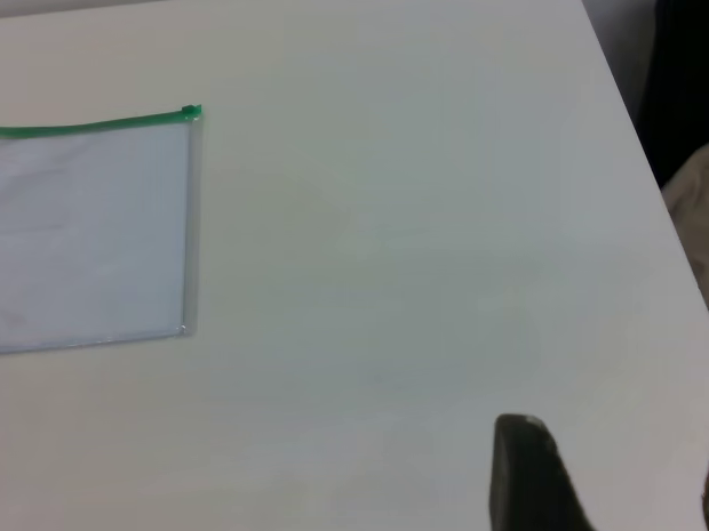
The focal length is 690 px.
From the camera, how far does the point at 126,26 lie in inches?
26.83

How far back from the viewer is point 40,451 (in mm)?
449

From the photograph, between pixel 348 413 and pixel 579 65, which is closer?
pixel 348 413

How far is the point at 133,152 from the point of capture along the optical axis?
0.591 meters

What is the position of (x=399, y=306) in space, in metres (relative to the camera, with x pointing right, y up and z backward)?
(0.033, -0.030, -0.500)

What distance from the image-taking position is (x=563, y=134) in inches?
23.15

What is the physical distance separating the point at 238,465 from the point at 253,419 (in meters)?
0.031

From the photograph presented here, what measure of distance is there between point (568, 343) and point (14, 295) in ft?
1.316

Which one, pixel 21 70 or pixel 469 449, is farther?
pixel 21 70

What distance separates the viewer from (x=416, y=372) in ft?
1.546

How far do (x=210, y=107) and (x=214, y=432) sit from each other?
0.301 m

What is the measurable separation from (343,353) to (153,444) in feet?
0.450

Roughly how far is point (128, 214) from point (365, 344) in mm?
222

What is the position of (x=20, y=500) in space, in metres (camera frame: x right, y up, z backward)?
(-0.207, -0.146, -0.432)

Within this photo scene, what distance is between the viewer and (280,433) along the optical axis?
450 mm

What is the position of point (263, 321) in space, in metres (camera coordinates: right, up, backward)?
(-0.065, -0.040, -0.496)

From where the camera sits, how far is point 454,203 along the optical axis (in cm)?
55.0

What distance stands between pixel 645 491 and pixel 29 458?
385 mm

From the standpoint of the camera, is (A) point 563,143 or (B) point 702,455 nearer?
(B) point 702,455

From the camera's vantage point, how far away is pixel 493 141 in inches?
23.08

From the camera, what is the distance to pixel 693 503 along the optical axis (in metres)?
0.421
